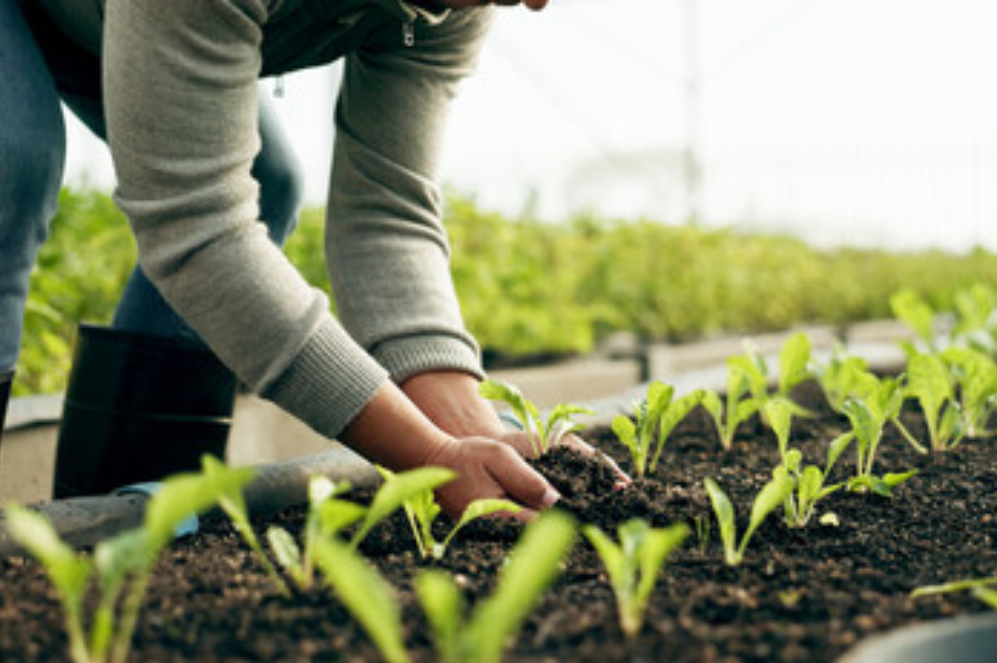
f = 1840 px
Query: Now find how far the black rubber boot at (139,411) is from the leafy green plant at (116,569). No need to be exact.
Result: I'd say 72cm.
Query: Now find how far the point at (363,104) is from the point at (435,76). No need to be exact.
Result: I'd say 7cm.
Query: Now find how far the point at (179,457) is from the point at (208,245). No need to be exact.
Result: I'd say 47cm.
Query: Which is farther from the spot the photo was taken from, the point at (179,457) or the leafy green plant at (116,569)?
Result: I think the point at (179,457).
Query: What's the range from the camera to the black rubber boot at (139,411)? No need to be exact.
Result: The black rubber boot at (139,411) sits about 187cm away.
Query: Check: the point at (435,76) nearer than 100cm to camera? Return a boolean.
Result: False
